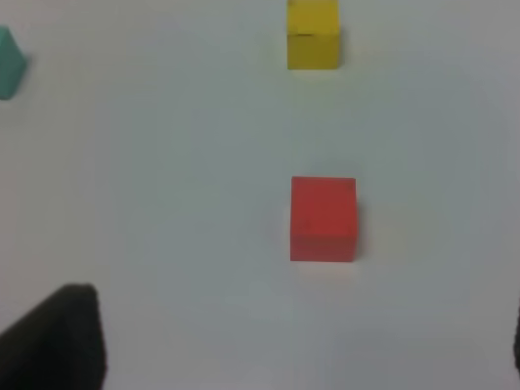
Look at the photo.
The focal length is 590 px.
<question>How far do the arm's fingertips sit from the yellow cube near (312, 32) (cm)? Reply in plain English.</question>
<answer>The yellow cube near (312, 32) is located 35.1 cm from the end effector's fingertips.</answer>
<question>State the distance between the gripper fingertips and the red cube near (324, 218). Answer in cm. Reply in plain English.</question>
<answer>Right now, the red cube near (324, 218) is 23.8 cm from the gripper tips.</answer>
